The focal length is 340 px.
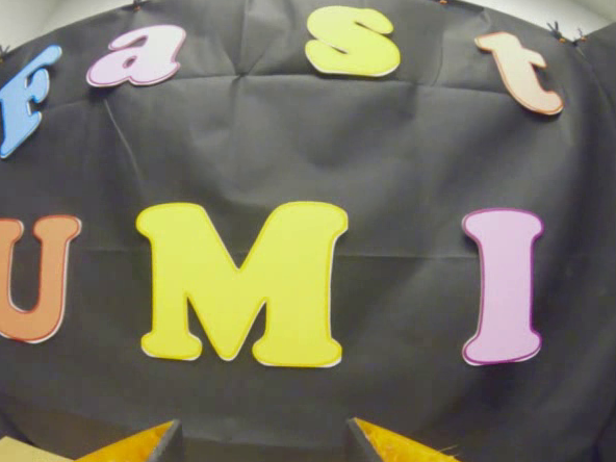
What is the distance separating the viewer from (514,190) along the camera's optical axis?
20.95 inches

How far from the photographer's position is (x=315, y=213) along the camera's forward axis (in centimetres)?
54.3

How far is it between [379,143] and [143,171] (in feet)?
1.385

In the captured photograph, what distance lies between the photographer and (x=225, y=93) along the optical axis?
22.64 inches

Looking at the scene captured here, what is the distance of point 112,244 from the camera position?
0.524 meters

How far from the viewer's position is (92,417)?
0.456 meters

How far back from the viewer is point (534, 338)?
479mm

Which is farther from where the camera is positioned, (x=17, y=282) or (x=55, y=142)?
(x=55, y=142)

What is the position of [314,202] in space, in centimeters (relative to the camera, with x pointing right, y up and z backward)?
(1.2, 5.4, -54.7)

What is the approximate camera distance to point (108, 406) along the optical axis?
1.532 feet

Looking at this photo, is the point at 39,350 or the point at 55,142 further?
the point at 55,142

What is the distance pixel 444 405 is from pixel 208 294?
1.583 feet

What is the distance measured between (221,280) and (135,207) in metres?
0.216

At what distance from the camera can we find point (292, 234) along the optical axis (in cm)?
53.7

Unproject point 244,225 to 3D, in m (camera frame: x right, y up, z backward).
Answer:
(-0.103, 0.012, -0.538)

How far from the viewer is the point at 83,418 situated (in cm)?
45.4

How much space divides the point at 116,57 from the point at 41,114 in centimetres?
23.1

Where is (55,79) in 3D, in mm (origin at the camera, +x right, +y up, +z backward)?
(-590, 469, -566)

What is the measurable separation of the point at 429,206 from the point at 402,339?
0.258m

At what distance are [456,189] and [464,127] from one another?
149 millimetres
